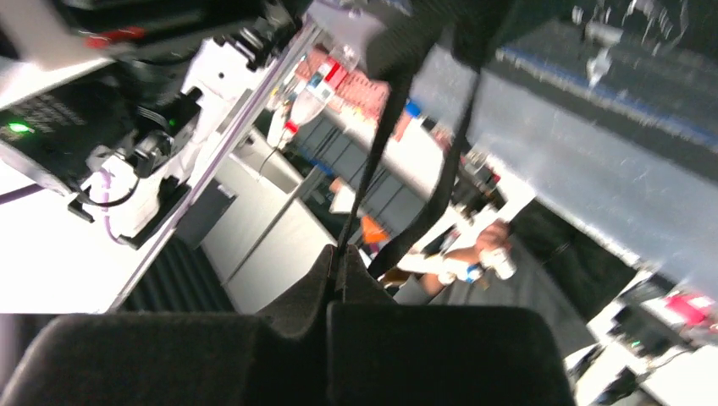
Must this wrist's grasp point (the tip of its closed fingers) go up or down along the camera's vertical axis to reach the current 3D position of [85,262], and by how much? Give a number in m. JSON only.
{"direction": "down", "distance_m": 0.104}

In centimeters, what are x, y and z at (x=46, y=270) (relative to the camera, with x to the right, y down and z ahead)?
(-62.0, 12.6, 71.8)

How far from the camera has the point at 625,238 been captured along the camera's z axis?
1.802 feet

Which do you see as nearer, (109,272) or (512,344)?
(512,344)

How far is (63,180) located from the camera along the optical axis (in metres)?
0.18

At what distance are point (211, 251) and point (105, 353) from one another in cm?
406.8

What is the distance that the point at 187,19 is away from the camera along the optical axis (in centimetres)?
15.7

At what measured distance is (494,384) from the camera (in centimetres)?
2.9

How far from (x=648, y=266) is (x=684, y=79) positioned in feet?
1.71

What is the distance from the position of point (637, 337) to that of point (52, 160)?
101.8 centimetres

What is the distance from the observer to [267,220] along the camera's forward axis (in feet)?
11.60

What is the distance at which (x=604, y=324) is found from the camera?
0.86 metres

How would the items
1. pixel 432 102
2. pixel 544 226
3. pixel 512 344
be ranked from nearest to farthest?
pixel 512 344 → pixel 432 102 → pixel 544 226

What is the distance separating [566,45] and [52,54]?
286 mm

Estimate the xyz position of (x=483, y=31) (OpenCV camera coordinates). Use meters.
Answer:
(0.060, -0.084, 0.175)

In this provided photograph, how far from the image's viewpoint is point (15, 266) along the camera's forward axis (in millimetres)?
658

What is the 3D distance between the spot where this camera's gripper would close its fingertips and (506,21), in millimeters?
133

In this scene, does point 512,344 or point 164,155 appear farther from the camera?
point 164,155

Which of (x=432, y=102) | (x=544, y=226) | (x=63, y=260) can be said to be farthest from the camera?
(x=544, y=226)

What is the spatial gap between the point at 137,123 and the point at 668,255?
0.61 meters

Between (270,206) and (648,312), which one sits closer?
(648,312)

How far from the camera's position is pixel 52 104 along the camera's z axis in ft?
0.58

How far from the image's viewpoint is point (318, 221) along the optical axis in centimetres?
336.4

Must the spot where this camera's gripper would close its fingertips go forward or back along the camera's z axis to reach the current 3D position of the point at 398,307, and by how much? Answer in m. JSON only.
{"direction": "back", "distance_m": 0.115}

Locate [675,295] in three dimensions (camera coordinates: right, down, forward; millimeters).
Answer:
(534, 150, 614)

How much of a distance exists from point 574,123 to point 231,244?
369.5 centimetres

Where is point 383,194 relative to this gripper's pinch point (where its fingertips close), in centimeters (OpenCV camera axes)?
(17.7, -10.9, 249.8)
